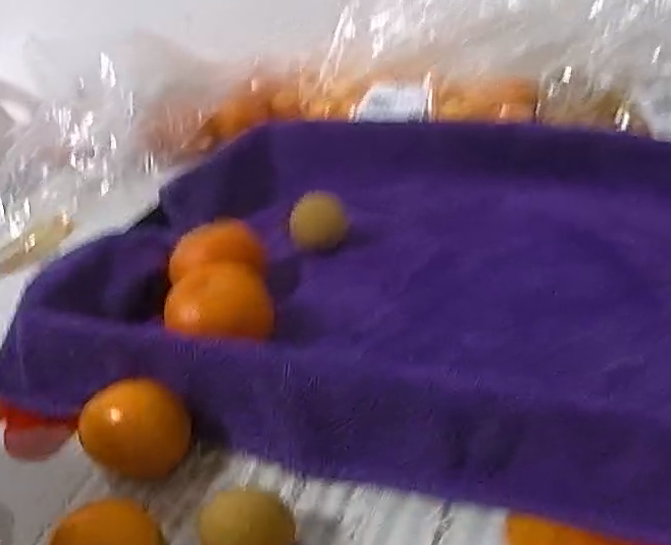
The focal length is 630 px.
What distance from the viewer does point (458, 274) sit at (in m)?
0.258

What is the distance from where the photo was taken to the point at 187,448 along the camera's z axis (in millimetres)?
195

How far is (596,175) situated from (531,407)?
0.195 meters

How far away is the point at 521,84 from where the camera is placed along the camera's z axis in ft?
1.286

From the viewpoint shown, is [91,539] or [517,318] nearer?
[91,539]

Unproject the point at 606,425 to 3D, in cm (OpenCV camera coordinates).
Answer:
(6.5, 3.4, 13.8)

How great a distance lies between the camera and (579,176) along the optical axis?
30.4 centimetres

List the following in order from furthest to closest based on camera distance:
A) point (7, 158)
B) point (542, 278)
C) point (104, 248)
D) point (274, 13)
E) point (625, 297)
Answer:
point (274, 13), point (7, 158), point (104, 248), point (542, 278), point (625, 297)

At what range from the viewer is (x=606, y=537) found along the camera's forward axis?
14.6 centimetres

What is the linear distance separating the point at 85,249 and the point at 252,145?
0.128 meters

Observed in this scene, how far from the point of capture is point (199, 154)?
0.454 m

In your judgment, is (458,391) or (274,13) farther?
(274,13)

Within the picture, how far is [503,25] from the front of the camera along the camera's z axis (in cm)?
40.3

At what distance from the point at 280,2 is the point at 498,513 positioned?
0.485 metres

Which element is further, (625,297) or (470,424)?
(625,297)

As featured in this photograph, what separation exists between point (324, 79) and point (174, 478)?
1.118 ft

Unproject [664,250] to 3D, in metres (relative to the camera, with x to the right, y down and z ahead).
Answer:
(0.142, -0.016, 0.248)

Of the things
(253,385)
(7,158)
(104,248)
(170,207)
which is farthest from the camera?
(7,158)

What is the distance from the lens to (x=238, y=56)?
566mm

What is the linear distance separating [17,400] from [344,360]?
6.04 inches

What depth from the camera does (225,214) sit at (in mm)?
328

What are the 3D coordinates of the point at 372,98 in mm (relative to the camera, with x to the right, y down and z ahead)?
(25, -122, 425)

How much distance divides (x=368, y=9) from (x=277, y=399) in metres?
0.355
